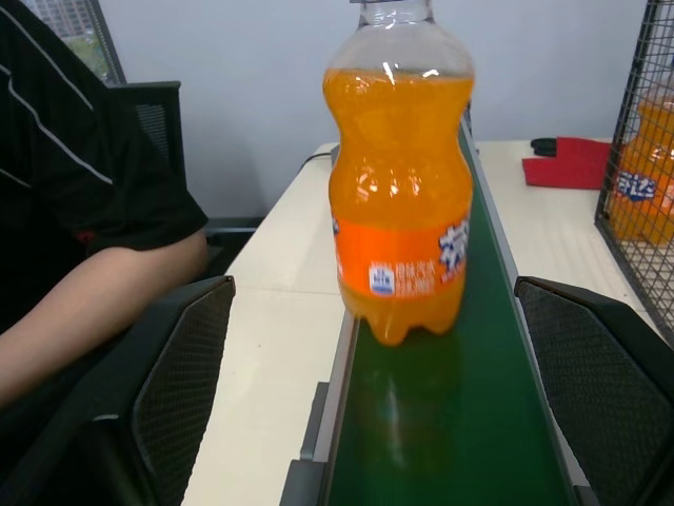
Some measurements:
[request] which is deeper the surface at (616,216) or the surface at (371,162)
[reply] The surface at (616,216).
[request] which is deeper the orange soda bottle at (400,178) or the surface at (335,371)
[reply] The surface at (335,371).
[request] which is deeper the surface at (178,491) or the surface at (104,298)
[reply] The surface at (104,298).
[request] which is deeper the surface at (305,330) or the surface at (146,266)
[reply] The surface at (146,266).
